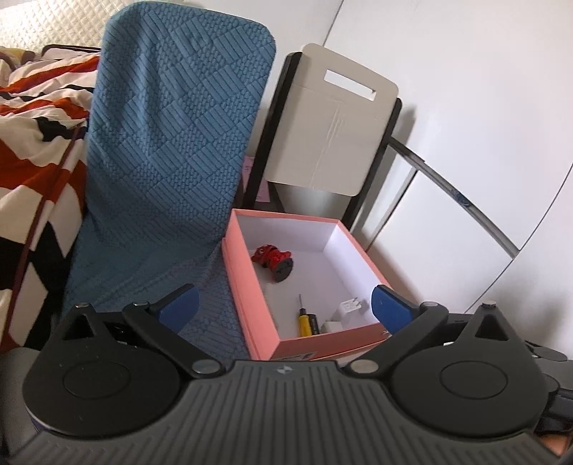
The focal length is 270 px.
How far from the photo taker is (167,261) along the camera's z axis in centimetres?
53.2

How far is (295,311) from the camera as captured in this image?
55.0 centimetres

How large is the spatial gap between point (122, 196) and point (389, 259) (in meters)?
0.697

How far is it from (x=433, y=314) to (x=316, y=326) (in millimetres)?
472

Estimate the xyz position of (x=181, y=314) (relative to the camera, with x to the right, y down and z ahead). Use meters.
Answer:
(-0.049, 0.042, 0.107)

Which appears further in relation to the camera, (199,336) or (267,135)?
(267,135)

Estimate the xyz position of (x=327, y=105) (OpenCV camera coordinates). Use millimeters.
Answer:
(83, -258, 553)

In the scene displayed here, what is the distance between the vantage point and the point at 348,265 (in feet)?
2.197

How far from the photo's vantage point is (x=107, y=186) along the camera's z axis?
46.7 centimetres

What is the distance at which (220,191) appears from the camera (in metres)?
0.574

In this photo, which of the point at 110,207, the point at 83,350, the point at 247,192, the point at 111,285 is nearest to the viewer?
the point at 83,350

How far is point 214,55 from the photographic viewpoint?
0.423 meters

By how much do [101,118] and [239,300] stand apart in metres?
0.453

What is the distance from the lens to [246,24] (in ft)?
1.330

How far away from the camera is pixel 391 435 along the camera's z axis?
36 mm

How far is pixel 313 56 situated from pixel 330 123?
162 mm

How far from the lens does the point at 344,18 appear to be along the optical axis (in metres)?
0.997

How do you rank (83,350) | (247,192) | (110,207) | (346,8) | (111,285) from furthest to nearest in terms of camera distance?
(346,8)
(247,192)
(110,207)
(111,285)
(83,350)

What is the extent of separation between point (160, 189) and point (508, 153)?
76.6 cm

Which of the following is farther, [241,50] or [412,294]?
[412,294]

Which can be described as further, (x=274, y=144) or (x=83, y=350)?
(x=274, y=144)

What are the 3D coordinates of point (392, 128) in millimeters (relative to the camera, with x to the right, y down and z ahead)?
(264, -241, 627)

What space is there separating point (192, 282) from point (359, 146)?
19.61 inches
